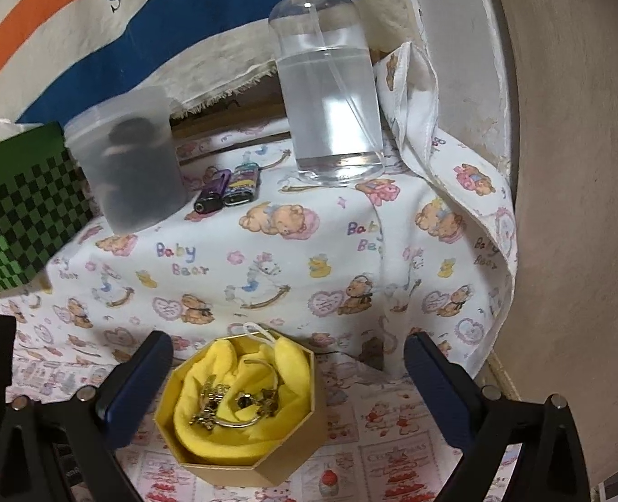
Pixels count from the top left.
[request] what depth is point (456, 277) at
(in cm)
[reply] That's 21 cm.
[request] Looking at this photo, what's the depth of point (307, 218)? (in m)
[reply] Maybe 0.17 m.
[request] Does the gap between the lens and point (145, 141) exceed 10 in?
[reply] no
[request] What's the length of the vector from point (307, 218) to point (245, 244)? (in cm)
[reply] It's about 4 cm.
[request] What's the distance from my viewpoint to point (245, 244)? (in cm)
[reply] About 18 cm from the camera.
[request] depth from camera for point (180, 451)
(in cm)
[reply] It's 13 cm away.
